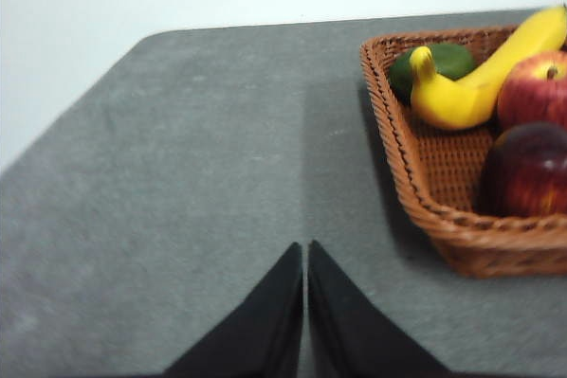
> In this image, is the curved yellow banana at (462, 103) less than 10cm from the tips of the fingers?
no
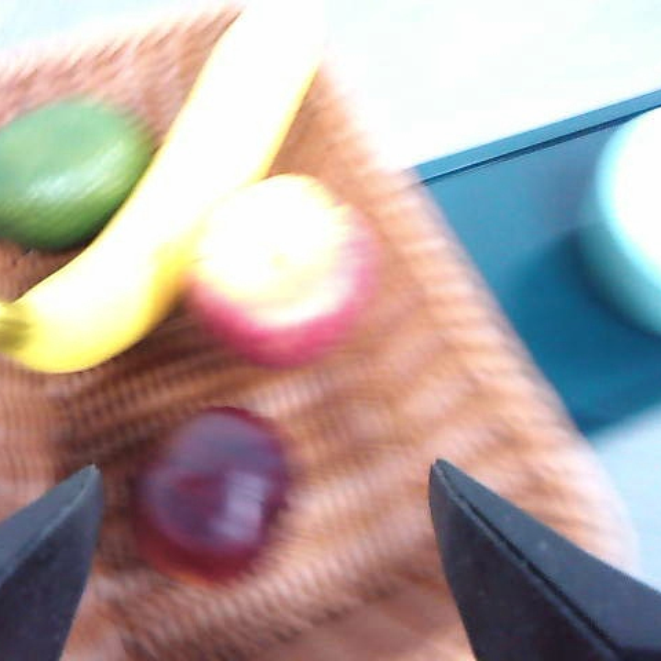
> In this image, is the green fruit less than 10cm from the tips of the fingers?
no
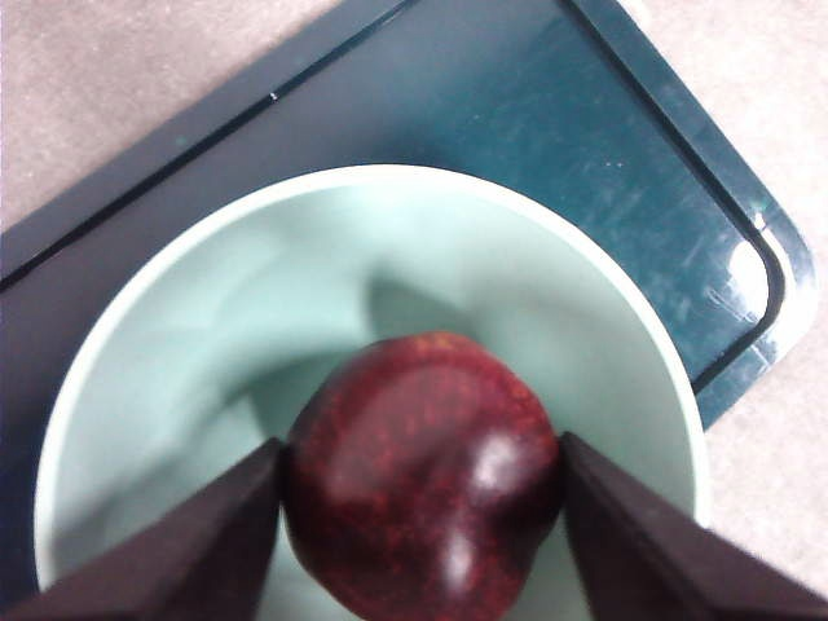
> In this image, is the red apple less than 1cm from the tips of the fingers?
no
